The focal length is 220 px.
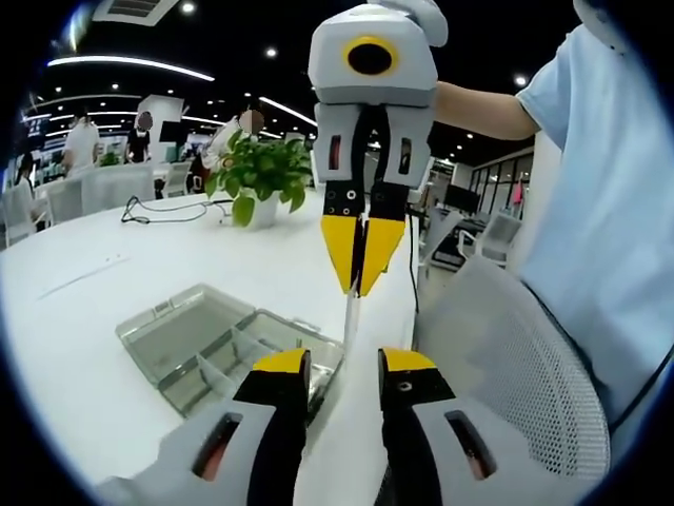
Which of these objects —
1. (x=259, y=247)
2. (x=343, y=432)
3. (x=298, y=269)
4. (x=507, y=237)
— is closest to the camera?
(x=343, y=432)

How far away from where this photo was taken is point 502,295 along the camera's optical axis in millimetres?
223

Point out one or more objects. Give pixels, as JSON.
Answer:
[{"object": "thin clear divider", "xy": [351, 316]}]

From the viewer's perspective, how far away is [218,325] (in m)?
0.222

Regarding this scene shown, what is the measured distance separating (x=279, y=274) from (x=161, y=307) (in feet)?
0.805

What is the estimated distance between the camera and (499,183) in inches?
164.58

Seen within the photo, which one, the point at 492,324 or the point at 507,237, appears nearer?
the point at 492,324

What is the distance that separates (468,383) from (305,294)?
29.1 centimetres

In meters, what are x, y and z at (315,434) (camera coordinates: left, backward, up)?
(0.025, -0.152, -0.168)

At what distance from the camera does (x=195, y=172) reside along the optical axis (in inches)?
118.04

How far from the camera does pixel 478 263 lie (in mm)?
302

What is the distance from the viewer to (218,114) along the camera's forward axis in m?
3.996

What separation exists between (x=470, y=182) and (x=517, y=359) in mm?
6687

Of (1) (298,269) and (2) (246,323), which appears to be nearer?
(2) (246,323)

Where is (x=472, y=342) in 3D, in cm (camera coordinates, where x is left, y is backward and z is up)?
(-16.6, -23.2, -11.5)

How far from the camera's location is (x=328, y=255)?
57.5cm

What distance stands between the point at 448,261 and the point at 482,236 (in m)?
1.052

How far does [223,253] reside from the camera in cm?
45.7
